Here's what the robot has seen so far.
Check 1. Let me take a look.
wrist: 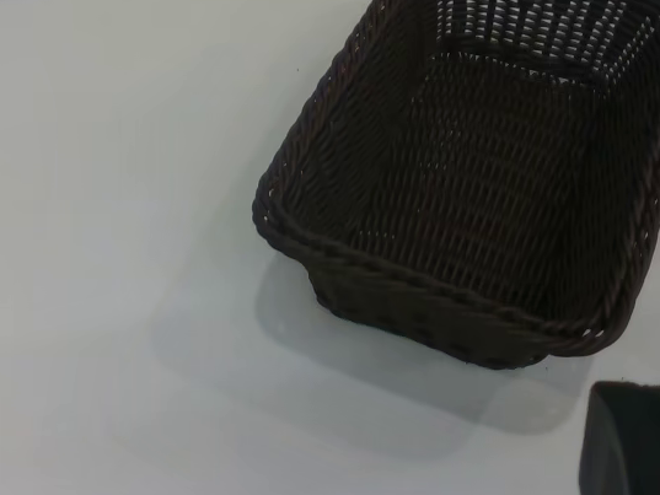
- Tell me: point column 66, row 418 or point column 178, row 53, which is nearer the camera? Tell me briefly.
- Going with point column 66, row 418.
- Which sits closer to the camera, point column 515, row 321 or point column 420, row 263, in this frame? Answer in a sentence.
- It's point column 515, row 321.
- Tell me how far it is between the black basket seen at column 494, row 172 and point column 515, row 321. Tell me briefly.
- About 7.5in apart.
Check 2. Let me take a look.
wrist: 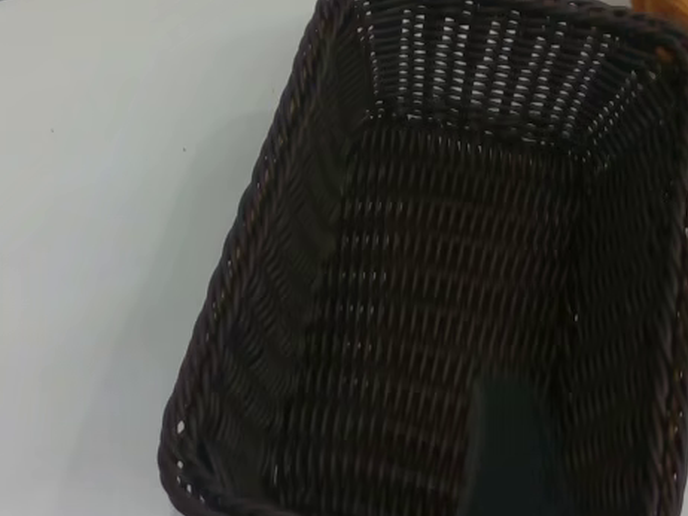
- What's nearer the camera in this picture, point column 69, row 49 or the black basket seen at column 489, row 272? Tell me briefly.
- Closer: the black basket seen at column 489, row 272
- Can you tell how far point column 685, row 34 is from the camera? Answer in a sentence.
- Its depth is about 18.3in.
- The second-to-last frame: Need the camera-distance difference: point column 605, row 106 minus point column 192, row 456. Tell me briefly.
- Close to 4.8in.
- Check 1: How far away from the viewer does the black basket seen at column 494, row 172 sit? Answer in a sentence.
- That's 20.3in.
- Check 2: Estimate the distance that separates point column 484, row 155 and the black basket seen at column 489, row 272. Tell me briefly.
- Best guess: 3.1in.
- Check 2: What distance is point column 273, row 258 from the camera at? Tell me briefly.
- Roughly 16.8in from the viewpoint.
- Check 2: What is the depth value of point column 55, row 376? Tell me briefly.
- Somewhere near 18.9in.
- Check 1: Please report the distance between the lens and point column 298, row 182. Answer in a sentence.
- The camera is 16.6in from point column 298, row 182.
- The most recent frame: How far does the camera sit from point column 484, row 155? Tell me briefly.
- 20.8in.
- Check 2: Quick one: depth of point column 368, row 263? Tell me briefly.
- 19.6in from the camera.
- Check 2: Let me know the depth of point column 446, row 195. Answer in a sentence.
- I'd estimate 20.3in.
